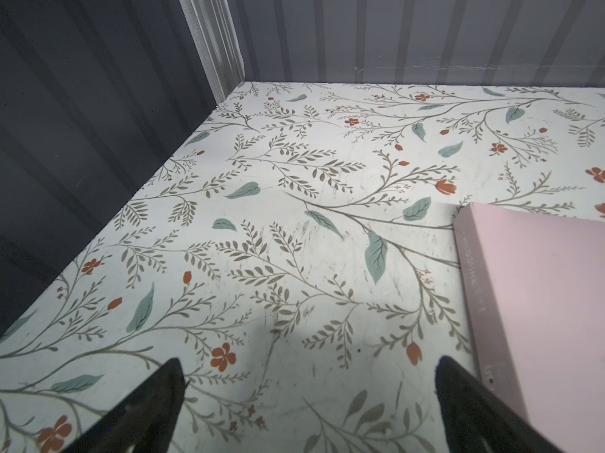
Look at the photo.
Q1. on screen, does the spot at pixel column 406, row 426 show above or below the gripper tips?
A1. below

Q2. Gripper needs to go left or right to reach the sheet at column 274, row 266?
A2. left

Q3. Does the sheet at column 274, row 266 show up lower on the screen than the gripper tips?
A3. no

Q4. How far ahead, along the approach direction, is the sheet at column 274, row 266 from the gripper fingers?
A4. 9 cm

